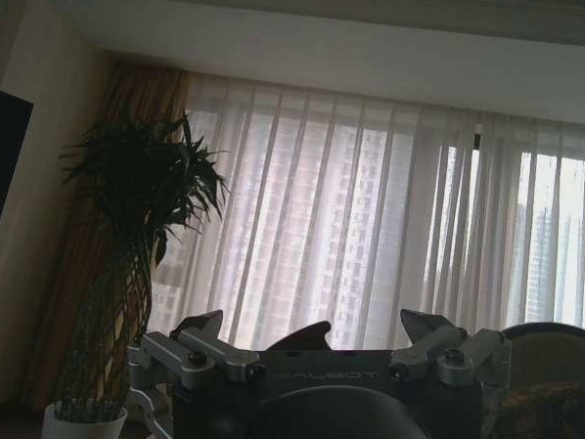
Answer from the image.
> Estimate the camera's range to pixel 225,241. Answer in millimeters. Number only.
2488
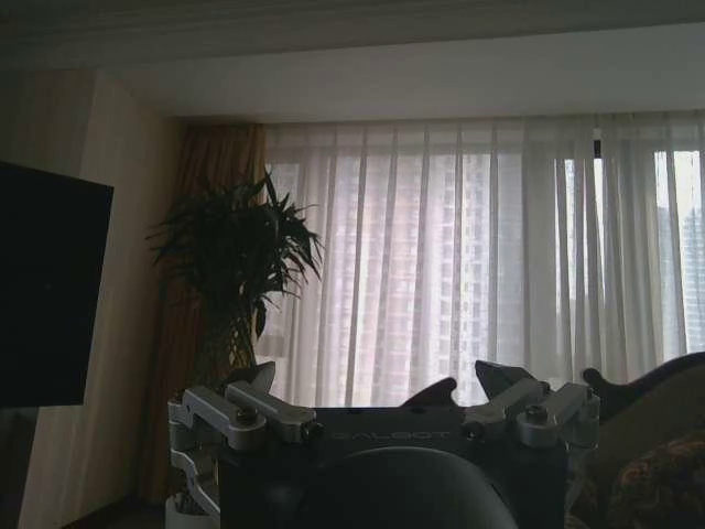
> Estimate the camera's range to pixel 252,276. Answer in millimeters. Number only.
1857
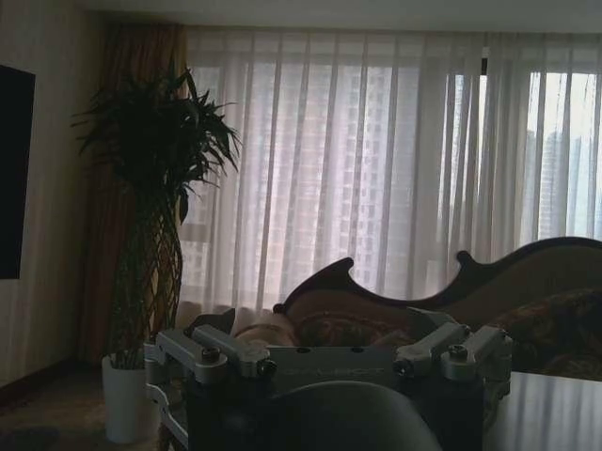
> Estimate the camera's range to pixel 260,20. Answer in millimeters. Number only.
2260
